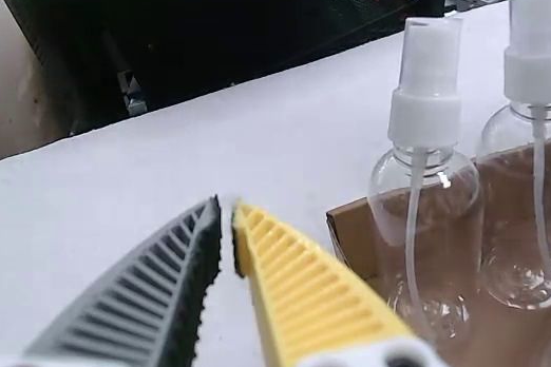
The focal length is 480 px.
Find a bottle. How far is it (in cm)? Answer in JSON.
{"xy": [424, 186], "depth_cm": 17.6}
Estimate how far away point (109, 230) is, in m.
0.348
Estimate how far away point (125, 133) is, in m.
0.452
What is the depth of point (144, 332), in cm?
8.7
